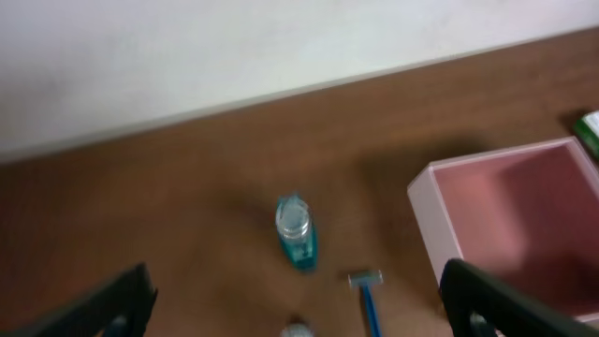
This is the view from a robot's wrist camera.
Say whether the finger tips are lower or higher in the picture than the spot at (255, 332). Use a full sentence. In the picture, the finger tips appear higher than the spot at (255, 332).
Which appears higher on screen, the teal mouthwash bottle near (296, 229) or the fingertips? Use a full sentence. In the image, the teal mouthwash bottle near (296, 229) appears higher than the fingertips.
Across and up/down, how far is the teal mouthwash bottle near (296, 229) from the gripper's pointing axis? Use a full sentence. The alignment correction needed for the teal mouthwash bottle near (296, 229) in the tool frame is 0.003 m to the left and 0.095 m down.
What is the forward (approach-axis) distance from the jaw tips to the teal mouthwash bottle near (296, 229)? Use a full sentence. In the gripper's forward direction, the gap from the tips to the teal mouthwash bottle near (296, 229) measures 0.148 m.
